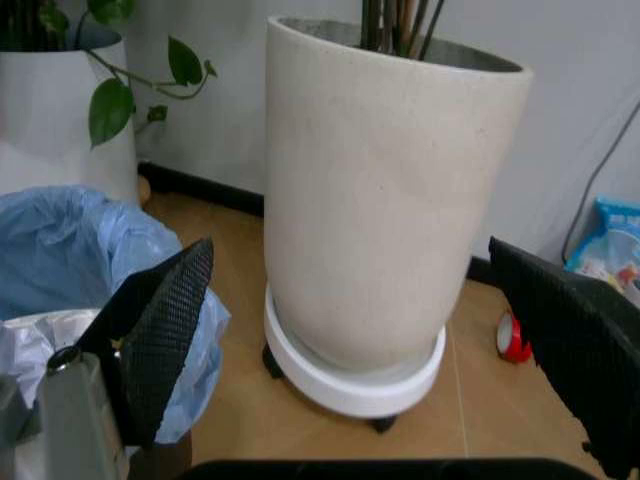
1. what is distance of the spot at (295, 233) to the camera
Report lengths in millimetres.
Approximately 496 millimetres.
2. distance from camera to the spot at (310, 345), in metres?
Around 0.575 metres.
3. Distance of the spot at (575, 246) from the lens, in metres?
That's 0.897 metres.
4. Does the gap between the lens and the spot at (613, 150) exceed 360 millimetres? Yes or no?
yes
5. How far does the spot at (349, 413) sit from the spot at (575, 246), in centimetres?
77.5 centimetres or so.
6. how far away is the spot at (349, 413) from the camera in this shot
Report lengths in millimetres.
It's about 579 millimetres away.
